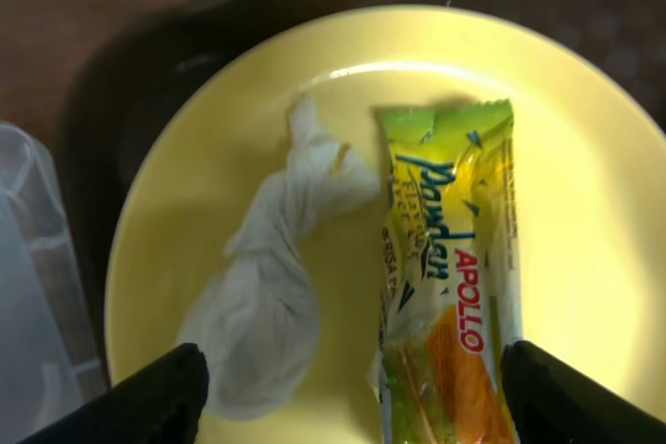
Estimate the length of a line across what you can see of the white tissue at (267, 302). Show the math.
Real size: about 9.3 cm
Edge pixels: (212, 412), (347, 146)
Size in pixels = sqrt((347 - 212)^2 + (412 - 146)^2) = 298 px
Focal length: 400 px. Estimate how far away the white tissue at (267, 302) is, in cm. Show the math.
Distance from the camera = focal length * real size / size in pixels = 400 * 9.3 / 298 = 12.5 cm
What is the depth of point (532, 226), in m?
0.144
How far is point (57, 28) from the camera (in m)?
0.160
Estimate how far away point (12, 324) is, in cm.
13.3
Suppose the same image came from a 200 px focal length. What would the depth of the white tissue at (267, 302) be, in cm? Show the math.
Distance from the camera = focal length * real size / size in pixels = 200 * 9.3 / 298 = 6.2 cm
